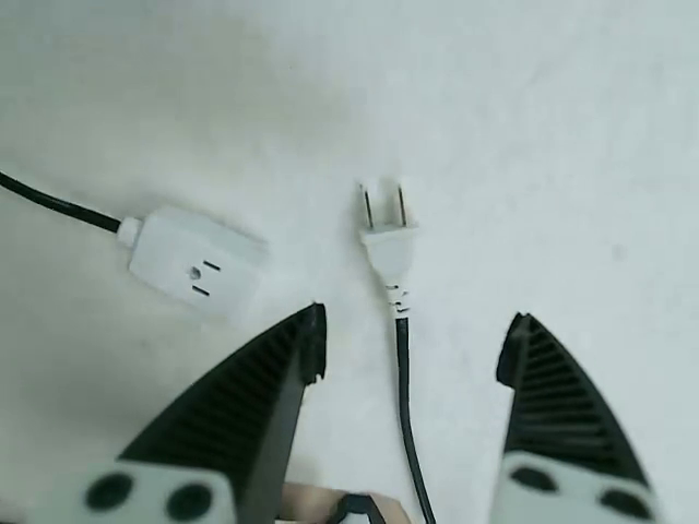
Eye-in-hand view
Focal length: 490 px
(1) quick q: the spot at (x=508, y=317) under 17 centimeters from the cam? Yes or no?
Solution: no
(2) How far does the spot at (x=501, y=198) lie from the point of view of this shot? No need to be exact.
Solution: 0.19 meters
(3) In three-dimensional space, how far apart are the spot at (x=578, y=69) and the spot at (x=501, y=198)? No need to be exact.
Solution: 0.05 meters
